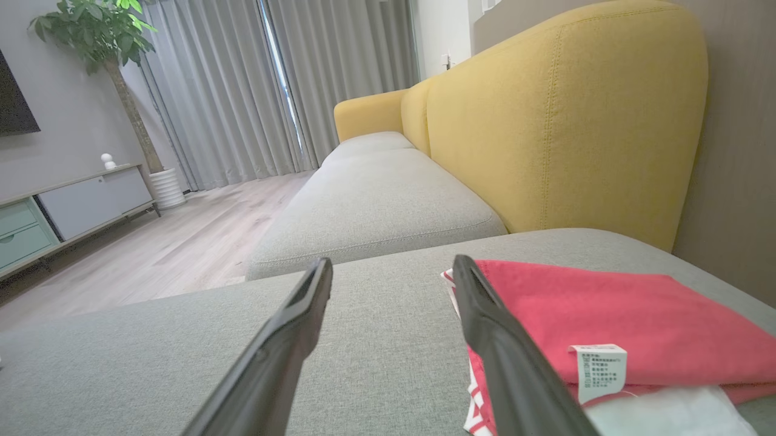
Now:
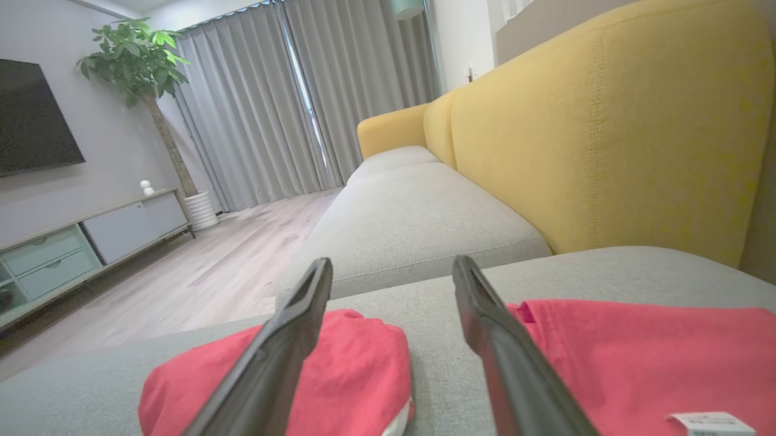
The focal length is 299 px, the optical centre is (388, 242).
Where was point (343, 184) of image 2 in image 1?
[318, 167]
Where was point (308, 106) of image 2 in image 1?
[283, 84]
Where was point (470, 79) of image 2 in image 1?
[448, 67]
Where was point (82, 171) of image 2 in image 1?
[36, 140]
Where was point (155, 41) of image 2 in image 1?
[119, 4]
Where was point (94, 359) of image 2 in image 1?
[61, 324]
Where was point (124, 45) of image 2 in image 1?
[85, 6]
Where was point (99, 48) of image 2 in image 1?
[56, 8]
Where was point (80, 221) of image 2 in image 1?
[35, 194]
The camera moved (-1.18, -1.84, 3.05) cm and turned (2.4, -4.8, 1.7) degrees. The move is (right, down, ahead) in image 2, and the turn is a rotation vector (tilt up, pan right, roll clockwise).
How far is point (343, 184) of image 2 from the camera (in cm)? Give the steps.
Same point in image 1: (318, 167)
Lens distortion: small
Corrected for the turn = (318, 167) rotated by (-2.4, 4.8, -1.7) degrees = (343, 183)
Shift in y = 183 − 184 = -1 px, too small to triangulate
Depth ≈ 363.2 cm
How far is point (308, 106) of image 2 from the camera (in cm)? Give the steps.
Same point in image 1: (283, 84)
Lens distortion: small
Corrected for the turn = (283, 84) rotated by (-2.4, 4.8, -1.7) degrees = (308, 106)
Shift in x = 308 − 308 = 0 px, too small to triangulate
Depth ≈ 333.9 cm
